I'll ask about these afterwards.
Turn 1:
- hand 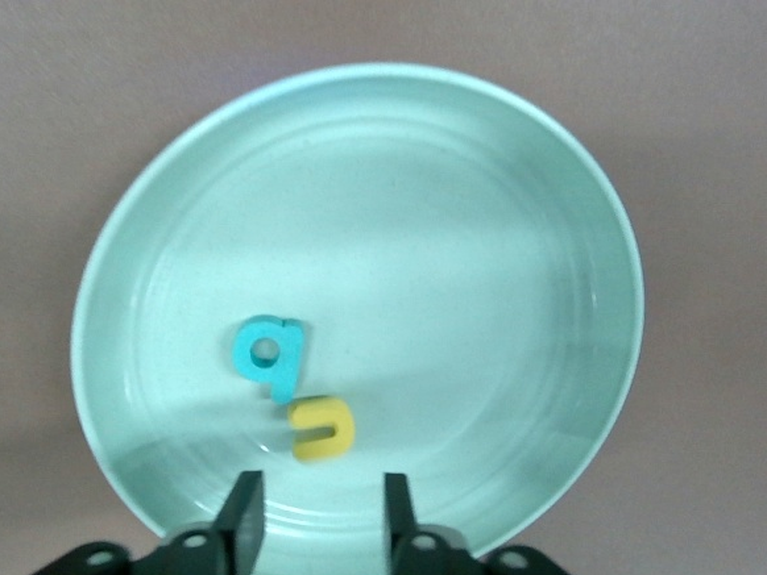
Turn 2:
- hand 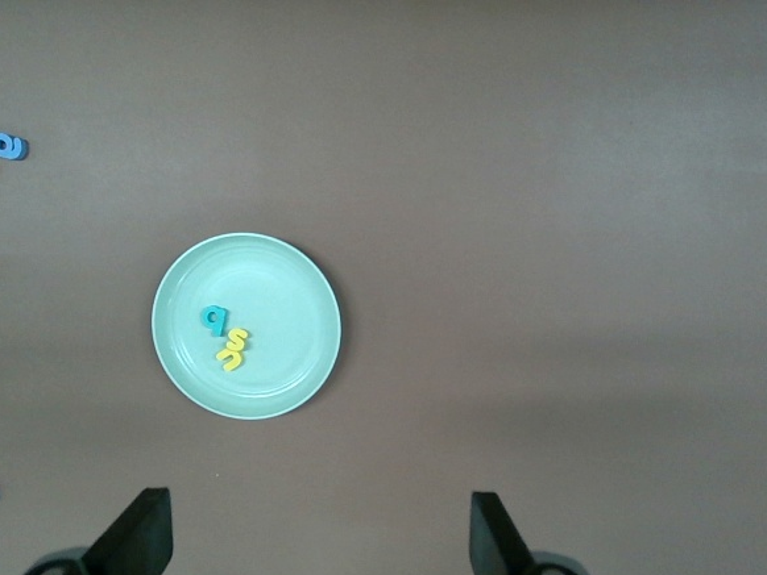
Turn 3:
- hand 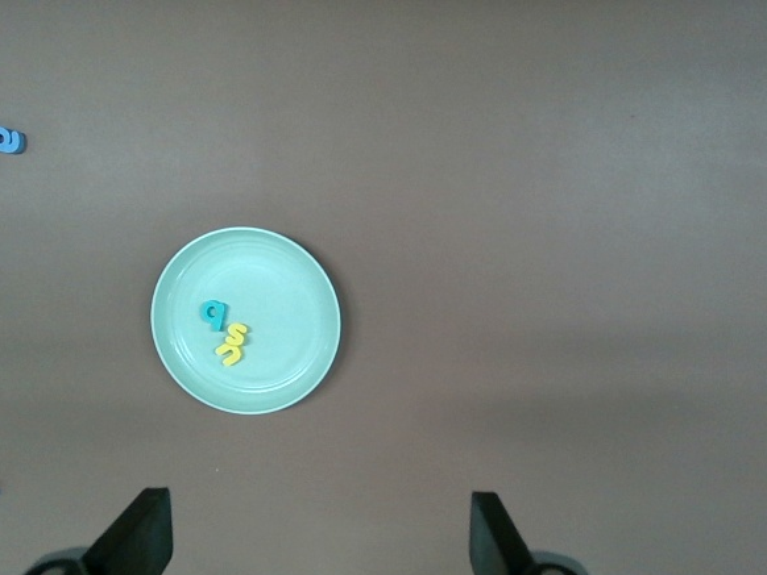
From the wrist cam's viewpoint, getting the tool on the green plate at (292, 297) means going up.
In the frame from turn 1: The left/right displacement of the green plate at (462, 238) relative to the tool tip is 5 cm to the right.
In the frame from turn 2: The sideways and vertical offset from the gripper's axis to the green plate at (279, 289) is 7 cm to the left and 4 cm up.
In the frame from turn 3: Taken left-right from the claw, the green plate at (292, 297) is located 6 cm to the left.
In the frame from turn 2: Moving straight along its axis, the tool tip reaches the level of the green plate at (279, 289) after 39 cm.
